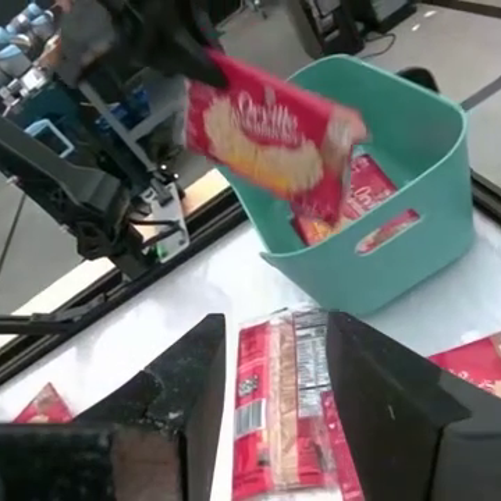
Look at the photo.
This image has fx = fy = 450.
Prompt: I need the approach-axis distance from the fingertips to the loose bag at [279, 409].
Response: 20.7 centimeters

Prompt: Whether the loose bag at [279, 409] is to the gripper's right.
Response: yes

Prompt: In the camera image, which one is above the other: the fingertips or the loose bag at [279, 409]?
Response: the fingertips

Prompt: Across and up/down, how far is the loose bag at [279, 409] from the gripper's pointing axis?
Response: 2.9 centimeters right and 19.6 centimeters down

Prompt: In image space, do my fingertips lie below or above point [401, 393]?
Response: above

